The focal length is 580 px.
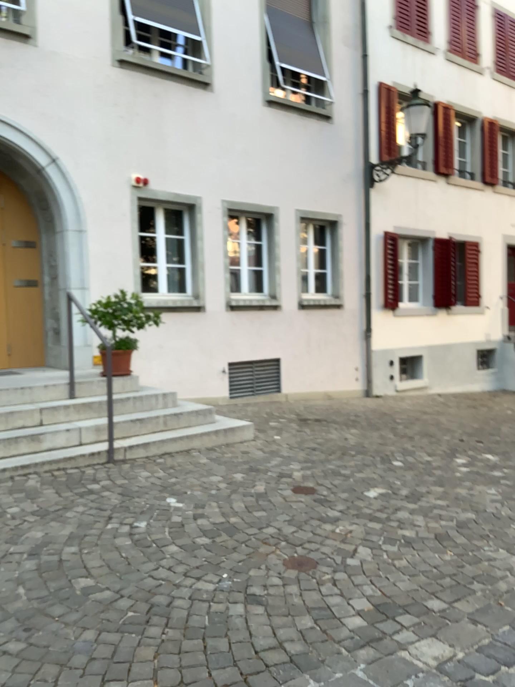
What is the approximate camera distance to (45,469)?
478 centimetres

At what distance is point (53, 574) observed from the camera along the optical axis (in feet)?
9.62

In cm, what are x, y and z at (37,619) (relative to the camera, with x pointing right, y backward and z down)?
(-96, -252, 124)

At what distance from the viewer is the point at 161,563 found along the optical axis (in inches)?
122

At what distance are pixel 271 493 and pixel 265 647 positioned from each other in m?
1.80

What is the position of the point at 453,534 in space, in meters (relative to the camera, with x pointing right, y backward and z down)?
(1.25, -3.64, 1.25)

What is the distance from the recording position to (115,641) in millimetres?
2391

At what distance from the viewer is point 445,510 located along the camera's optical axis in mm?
3900

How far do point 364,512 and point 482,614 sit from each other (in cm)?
124

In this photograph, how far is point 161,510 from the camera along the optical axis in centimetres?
389

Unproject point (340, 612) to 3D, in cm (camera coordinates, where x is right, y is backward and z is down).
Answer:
(38, -262, 126)

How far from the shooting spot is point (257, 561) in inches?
125

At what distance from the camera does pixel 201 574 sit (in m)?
2.99

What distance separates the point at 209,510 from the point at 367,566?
118 cm

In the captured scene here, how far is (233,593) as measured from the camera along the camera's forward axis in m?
2.80
